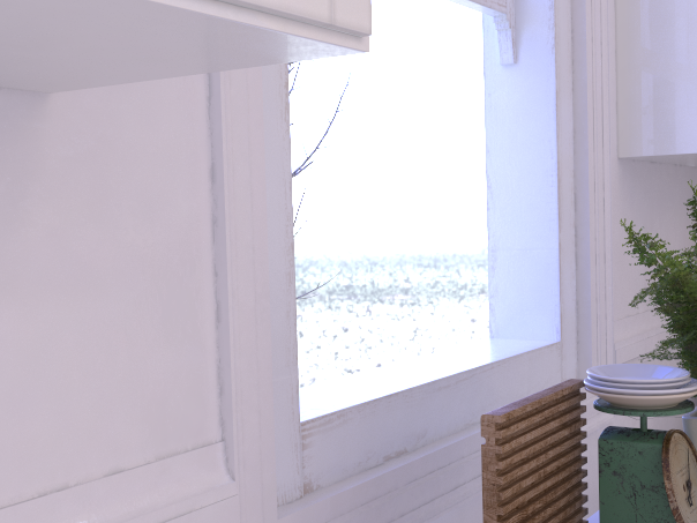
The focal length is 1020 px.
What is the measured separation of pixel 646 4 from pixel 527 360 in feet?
3.19

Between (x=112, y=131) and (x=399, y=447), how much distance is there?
82 centimetres

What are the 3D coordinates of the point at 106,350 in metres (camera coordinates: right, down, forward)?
(-0.26, 0.10, 1.13)

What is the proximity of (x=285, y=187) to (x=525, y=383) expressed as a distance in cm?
93

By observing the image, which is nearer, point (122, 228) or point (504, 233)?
point (122, 228)

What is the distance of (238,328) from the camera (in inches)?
51.1

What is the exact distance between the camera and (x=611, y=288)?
8.13 feet

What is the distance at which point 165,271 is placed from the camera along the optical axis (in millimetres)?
1203

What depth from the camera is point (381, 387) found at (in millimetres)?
1772

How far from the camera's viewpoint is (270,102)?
143 cm

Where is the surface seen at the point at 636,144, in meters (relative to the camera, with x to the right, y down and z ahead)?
(0.72, -0.29, 2.54)

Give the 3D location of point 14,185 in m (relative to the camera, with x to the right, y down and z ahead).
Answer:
(-0.33, -0.08, 1.03)

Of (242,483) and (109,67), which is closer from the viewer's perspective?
(109,67)

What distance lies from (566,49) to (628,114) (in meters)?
0.29

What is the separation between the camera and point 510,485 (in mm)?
1269

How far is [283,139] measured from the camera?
57.3 inches

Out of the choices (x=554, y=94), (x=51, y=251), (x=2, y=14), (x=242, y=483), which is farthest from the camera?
(x=554, y=94)

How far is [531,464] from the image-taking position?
51.6 inches

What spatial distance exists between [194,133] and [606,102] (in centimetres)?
147

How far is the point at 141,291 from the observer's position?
1169mm

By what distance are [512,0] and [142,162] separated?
1.41 m

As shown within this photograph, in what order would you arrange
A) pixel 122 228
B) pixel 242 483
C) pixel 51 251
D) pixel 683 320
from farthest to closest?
pixel 683 320 > pixel 242 483 > pixel 122 228 > pixel 51 251
